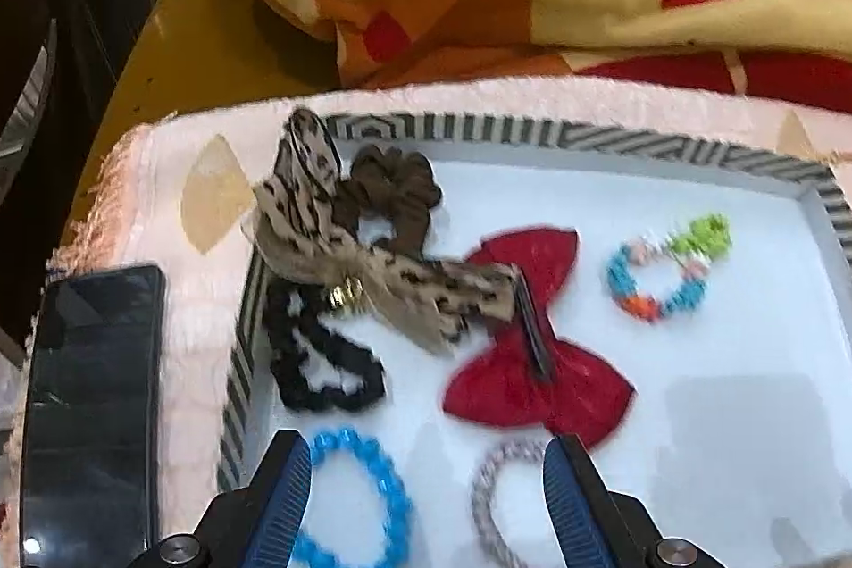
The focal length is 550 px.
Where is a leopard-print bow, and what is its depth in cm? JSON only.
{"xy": [423, 298], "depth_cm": 23.8}
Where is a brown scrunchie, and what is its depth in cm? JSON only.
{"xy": [394, 185], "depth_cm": 26.2}
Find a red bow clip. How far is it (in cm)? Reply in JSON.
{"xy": [532, 379], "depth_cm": 22.4}
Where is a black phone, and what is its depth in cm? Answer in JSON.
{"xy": [91, 403], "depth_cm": 22.2}
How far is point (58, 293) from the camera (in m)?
0.246
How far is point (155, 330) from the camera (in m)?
0.241
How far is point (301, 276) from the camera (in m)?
0.235
